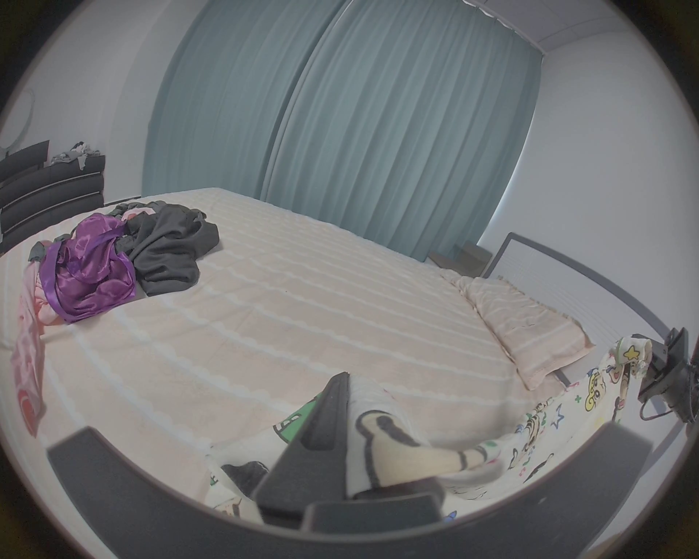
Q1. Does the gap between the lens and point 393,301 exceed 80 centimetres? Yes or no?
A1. no

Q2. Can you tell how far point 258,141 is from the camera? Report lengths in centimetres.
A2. 110.7

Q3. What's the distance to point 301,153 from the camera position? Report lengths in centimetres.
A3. 113.6

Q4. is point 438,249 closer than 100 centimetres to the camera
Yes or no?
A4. no

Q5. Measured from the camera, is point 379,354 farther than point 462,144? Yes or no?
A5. no

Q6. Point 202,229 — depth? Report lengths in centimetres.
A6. 36.6

